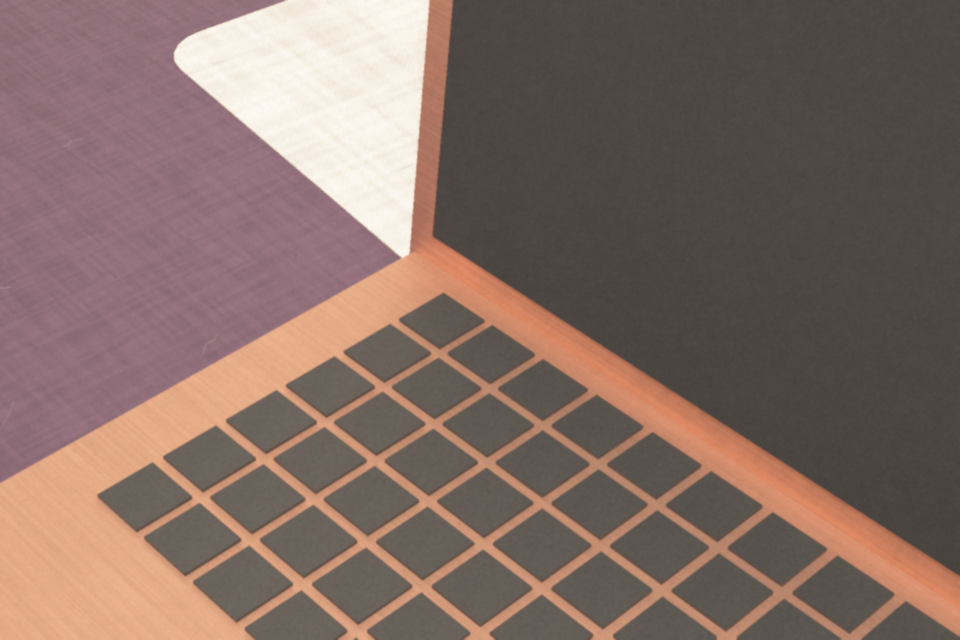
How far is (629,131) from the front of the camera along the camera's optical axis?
1.406 ft

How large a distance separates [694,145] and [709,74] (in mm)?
18

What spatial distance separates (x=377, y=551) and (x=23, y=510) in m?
0.085

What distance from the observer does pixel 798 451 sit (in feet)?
1.389

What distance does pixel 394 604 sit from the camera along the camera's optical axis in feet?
1.333

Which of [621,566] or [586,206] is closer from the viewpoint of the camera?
[621,566]

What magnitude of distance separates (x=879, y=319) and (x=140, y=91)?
29.2 centimetres

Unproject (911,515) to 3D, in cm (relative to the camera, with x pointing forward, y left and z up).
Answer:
(40.5, -9.6, -4.3)

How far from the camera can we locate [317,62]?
1.993ft

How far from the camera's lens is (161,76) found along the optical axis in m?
0.602

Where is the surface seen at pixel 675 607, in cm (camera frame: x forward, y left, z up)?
(40.4, -4.3, -6.4)

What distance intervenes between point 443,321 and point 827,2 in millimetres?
149

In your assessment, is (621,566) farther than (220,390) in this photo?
No

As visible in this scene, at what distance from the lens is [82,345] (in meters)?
0.496

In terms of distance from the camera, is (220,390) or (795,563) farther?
(220,390)

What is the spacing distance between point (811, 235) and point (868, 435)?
0.047 metres

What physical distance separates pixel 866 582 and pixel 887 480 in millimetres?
24

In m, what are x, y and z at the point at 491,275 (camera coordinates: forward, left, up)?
(0.486, -0.003, 0.012)

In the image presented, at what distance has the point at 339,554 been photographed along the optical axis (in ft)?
1.371

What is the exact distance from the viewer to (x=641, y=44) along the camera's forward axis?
416 millimetres

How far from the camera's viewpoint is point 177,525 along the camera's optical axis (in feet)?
1.393
